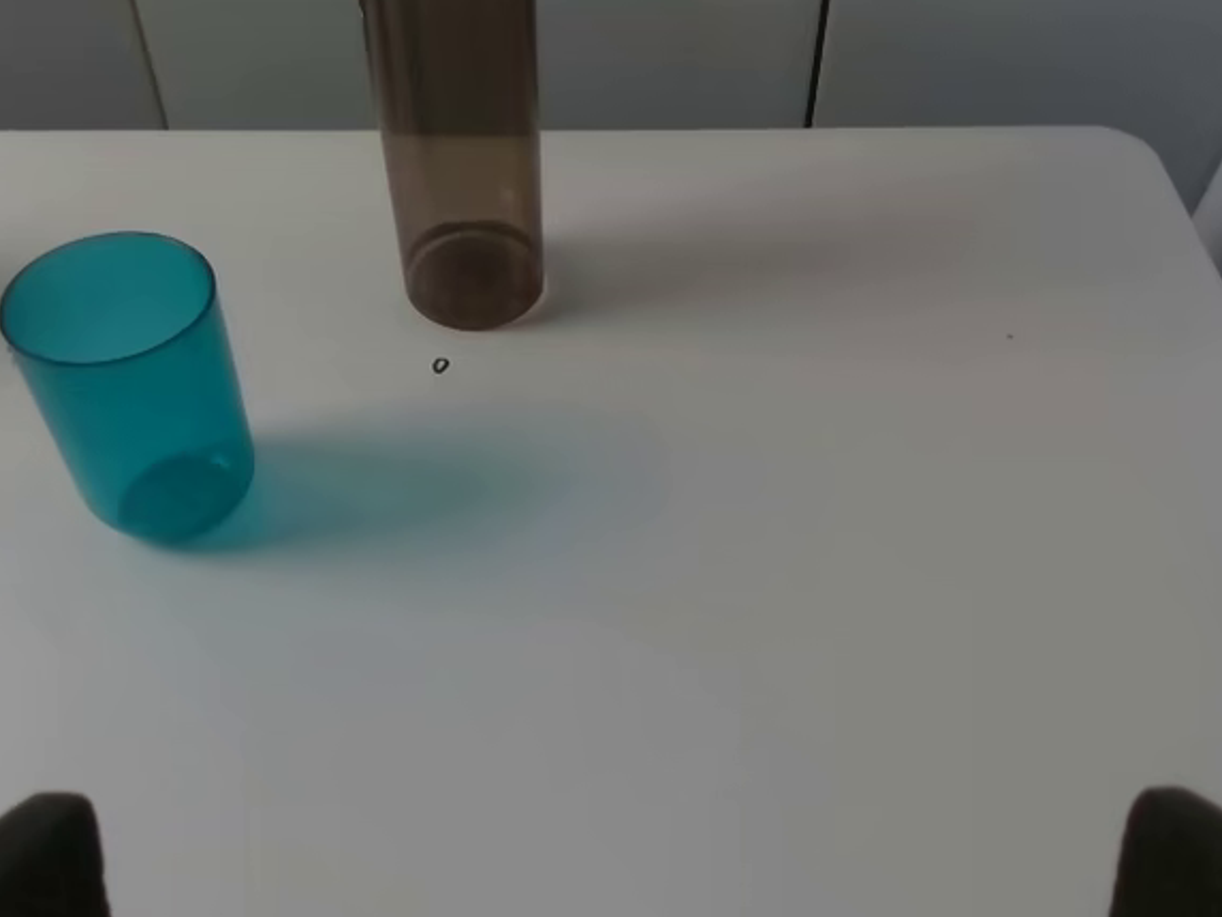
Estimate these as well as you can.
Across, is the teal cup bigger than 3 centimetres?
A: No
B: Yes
B
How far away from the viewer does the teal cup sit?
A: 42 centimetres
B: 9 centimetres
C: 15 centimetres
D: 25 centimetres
A
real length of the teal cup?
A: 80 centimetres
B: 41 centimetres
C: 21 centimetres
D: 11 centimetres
D
